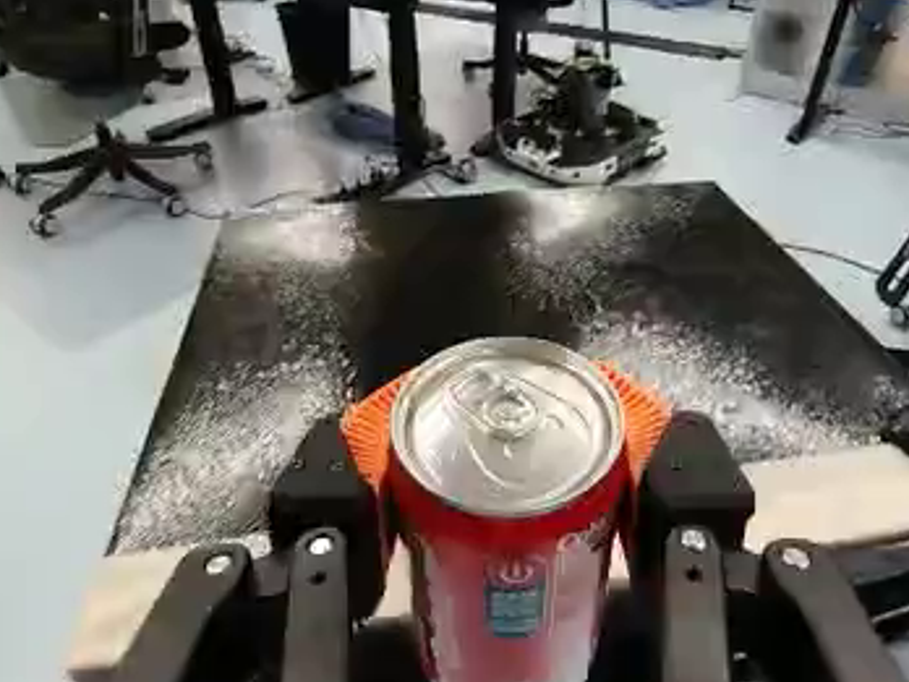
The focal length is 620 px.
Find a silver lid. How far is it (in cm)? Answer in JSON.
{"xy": [521, 432], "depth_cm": 14.2}
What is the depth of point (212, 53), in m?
2.686
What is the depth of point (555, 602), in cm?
15.2
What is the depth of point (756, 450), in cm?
34.5
